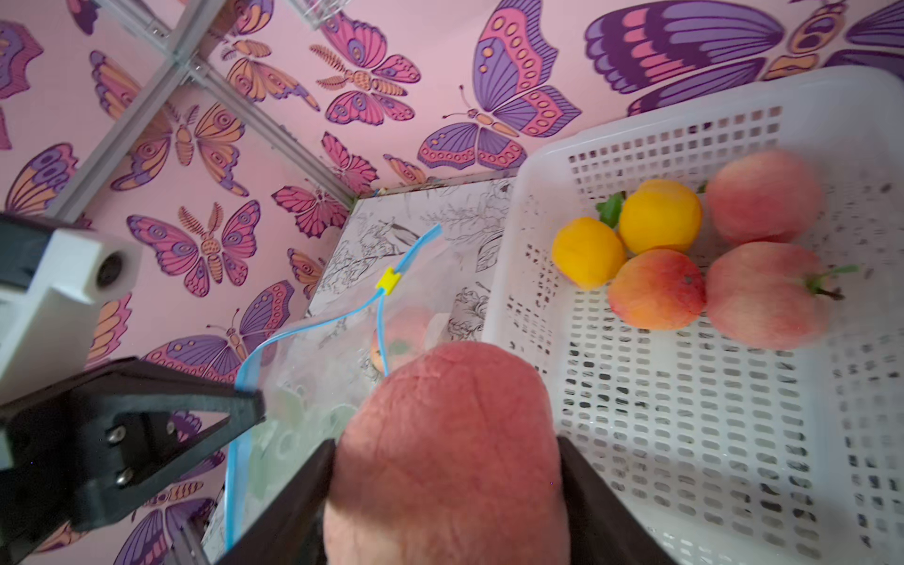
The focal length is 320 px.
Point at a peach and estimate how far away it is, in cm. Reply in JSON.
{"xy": [657, 293], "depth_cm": 26.5}
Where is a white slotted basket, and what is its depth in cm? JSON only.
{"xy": [745, 446], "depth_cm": 24.4}
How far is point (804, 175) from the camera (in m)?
0.24
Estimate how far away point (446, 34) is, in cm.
39.4
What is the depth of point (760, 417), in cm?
24.9
